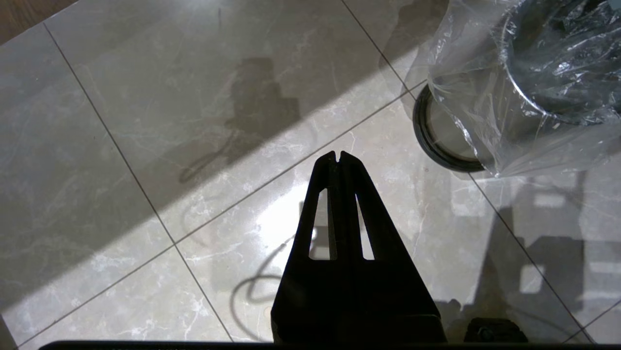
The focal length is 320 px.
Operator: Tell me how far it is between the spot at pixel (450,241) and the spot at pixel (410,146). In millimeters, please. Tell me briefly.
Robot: Looks like 229 millimeters.
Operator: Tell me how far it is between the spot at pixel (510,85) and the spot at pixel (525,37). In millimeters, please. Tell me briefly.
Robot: Looks like 93 millimeters.
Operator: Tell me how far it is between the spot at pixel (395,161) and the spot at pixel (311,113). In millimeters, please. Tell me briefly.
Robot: Looks like 222 millimeters.
